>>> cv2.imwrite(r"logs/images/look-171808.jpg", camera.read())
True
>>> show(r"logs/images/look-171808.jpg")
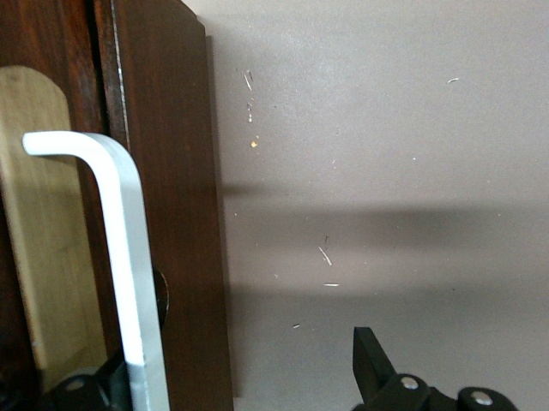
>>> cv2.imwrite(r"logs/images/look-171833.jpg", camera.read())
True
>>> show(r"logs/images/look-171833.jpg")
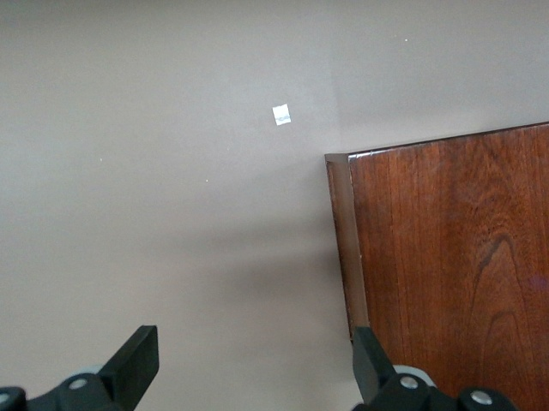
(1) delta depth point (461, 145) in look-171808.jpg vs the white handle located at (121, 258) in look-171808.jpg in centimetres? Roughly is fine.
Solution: 11 centimetres
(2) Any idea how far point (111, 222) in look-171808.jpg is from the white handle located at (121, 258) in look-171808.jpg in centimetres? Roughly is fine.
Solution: 1 centimetre
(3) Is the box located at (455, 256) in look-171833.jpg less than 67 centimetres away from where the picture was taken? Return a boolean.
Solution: true
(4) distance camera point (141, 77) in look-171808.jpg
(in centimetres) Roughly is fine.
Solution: 14 centimetres
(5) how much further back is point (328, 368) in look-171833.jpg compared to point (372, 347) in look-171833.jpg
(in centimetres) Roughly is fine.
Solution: 47 centimetres
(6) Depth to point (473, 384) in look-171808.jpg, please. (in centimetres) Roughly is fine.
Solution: 25 centimetres
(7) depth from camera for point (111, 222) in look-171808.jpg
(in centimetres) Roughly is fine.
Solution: 10 centimetres
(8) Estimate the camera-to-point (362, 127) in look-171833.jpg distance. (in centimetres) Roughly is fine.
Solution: 53 centimetres
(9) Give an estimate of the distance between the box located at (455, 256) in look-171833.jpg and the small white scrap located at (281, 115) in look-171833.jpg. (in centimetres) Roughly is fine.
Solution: 32 centimetres
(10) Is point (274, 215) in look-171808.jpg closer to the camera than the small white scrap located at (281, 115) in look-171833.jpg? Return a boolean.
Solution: true
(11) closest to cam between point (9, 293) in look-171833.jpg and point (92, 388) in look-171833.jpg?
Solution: point (92, 388) in look-171833.jpg
